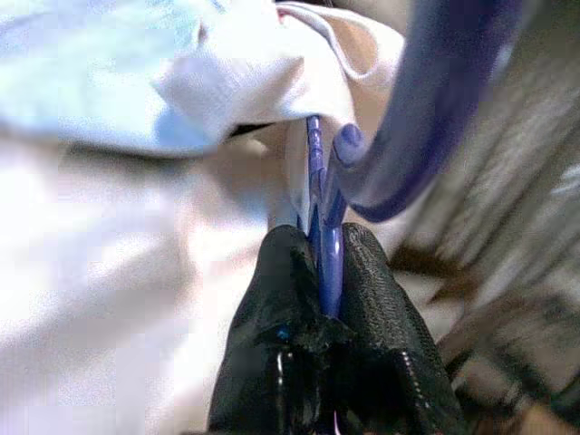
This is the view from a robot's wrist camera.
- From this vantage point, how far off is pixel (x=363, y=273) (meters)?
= 0.068
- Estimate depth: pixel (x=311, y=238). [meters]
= 0.074
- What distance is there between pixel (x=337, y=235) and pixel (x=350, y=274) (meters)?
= 0.008
